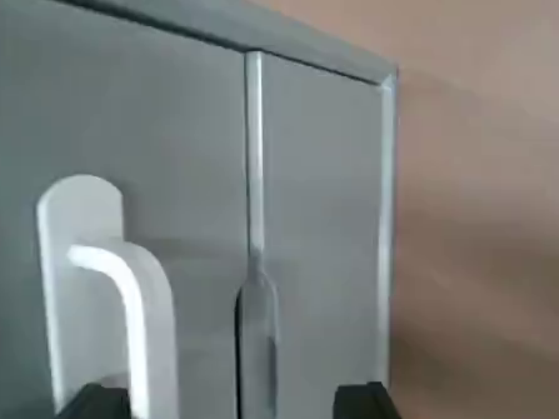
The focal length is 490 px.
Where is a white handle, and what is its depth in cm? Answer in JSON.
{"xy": [106, 339], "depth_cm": 15.8}
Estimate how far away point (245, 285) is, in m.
0.225
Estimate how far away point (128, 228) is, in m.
0.168
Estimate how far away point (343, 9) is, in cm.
35.4
